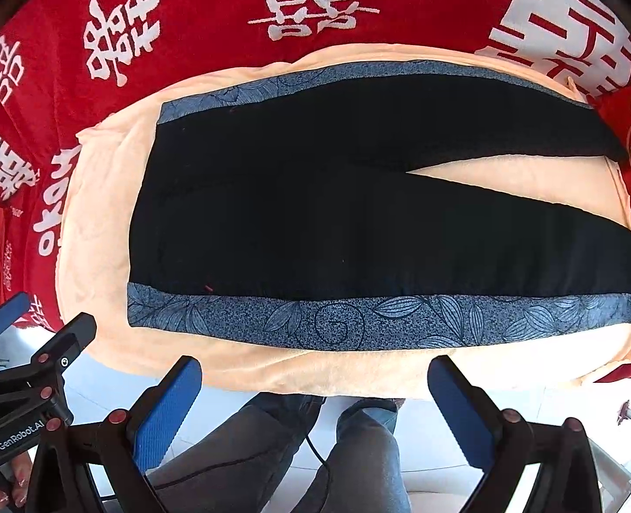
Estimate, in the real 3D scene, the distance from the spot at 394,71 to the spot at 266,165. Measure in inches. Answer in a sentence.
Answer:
A straight line from the spot at 394,71 to the spot at 266,165 would be 8.9 inches long.
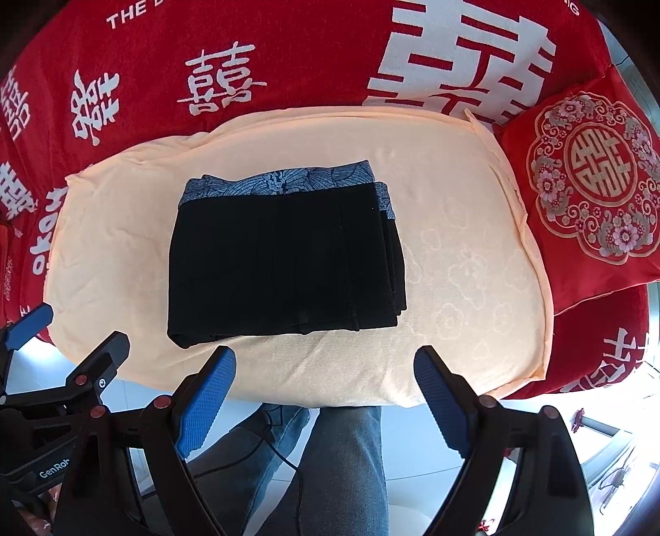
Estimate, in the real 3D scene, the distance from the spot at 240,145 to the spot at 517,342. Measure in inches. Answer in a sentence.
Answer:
A straight line from the spot at 240,145 to the spot at 517,342 would be 22.4 inches long.
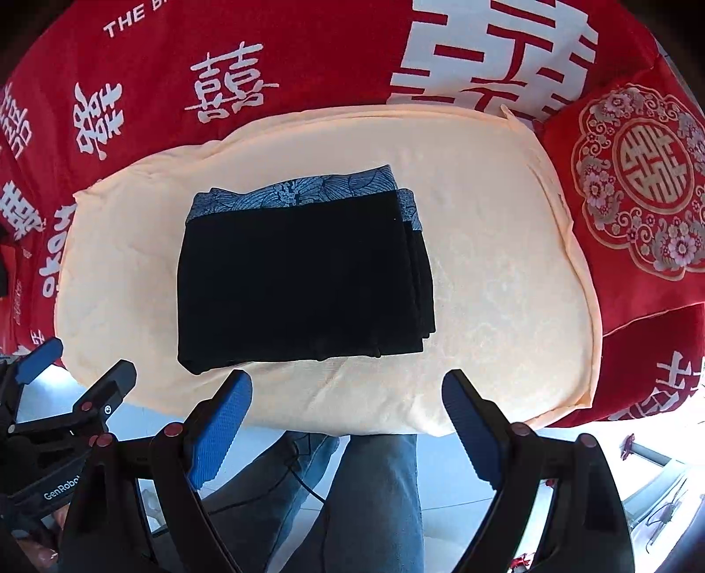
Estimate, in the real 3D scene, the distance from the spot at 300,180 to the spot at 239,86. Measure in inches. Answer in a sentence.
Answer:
A straight line from the spot at 300,180 to the spot at 239,86 would be 9.3 inches long.
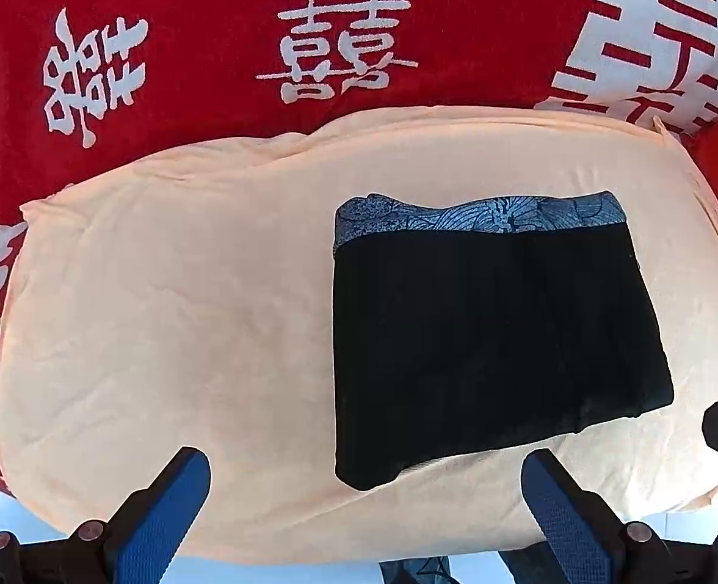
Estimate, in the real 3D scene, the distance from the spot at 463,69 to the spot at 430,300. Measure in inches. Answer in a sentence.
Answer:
A straight line from the spot at 463,69 to the spot at 430,300 would be 11.9 inches long.
